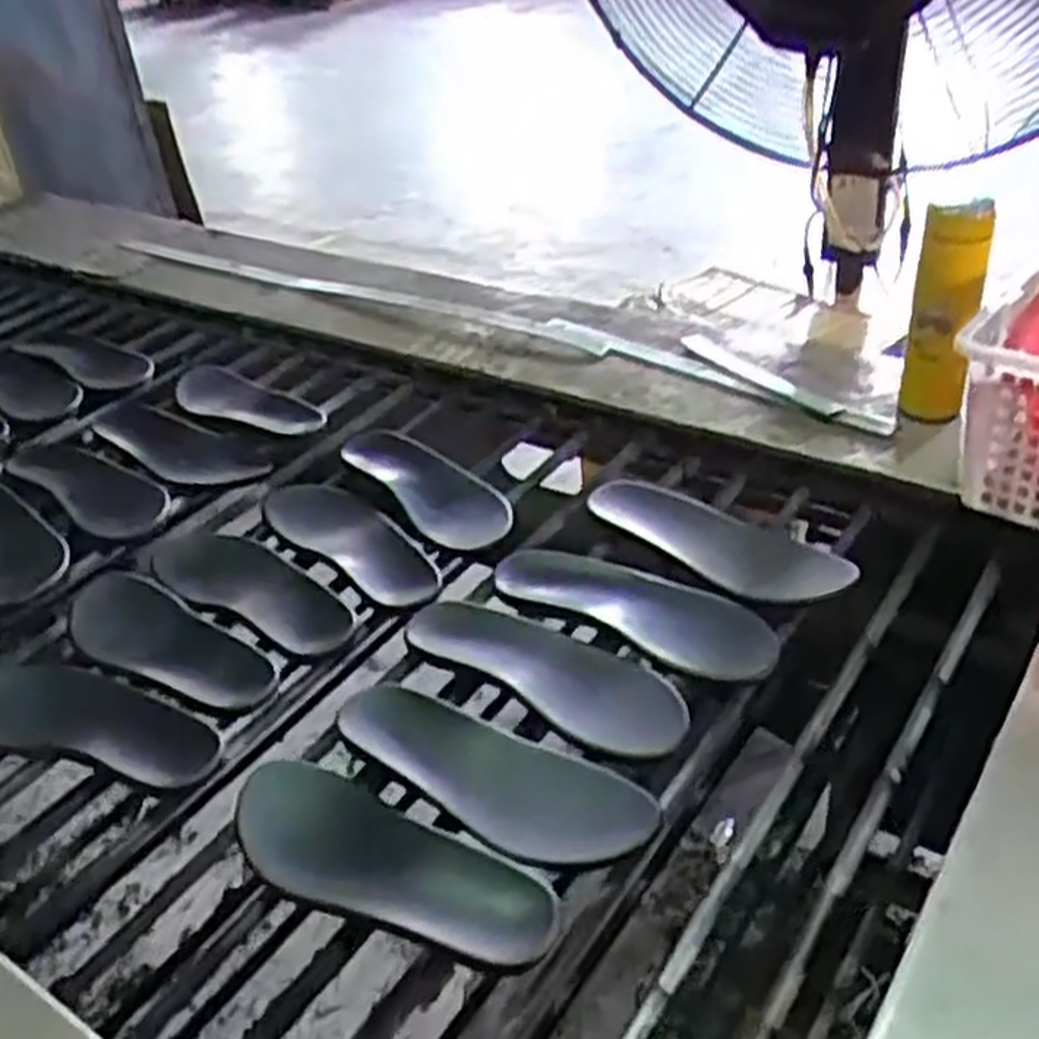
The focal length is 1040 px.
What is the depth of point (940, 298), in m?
0.992
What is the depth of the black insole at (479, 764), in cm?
76.5
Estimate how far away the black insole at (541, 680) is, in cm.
84.6
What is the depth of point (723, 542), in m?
0.934
